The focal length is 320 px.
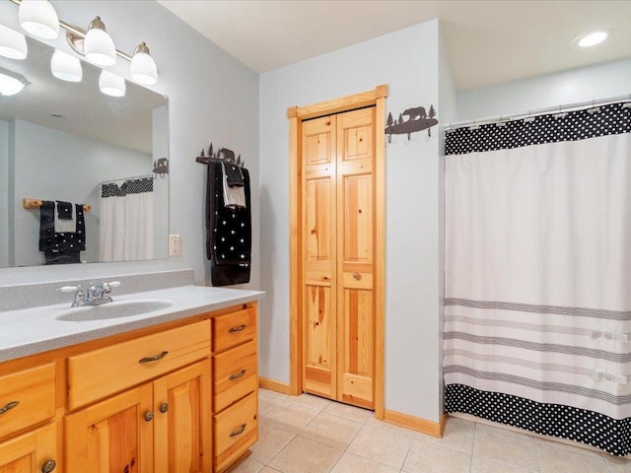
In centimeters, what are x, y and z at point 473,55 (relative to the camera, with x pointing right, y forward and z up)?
(113, 228, 129)

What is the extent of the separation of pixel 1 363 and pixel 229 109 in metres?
1.88

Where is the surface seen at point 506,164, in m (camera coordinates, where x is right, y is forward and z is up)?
(1.12, 1.88, 0.43)

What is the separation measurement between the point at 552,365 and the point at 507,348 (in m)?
0.22

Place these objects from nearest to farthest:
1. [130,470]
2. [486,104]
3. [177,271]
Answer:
1. [130,470]
2. [177,271]
3. [486,104]

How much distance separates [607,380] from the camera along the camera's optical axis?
164cm

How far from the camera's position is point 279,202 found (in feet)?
7.98

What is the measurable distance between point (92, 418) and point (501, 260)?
6.72 ft

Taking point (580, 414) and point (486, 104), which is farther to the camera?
point (486, 104)

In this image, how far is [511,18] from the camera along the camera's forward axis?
1861mm

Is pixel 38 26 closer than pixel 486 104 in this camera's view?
Yes

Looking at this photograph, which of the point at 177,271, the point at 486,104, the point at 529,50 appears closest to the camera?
the point at 177,271

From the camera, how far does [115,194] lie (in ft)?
5.15

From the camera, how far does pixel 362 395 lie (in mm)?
2154

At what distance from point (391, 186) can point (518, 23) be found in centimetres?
121

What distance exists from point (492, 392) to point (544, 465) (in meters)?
0.39

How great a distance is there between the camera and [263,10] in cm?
181

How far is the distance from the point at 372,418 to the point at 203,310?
1.41m

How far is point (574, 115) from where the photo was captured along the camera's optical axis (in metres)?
1.70

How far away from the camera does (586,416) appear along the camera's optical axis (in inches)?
66.9

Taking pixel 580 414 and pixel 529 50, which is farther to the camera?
pixel 529 50

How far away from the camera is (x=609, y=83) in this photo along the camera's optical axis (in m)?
2.36

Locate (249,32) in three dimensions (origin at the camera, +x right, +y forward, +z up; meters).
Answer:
(-0.41, 2.00, 1.28)
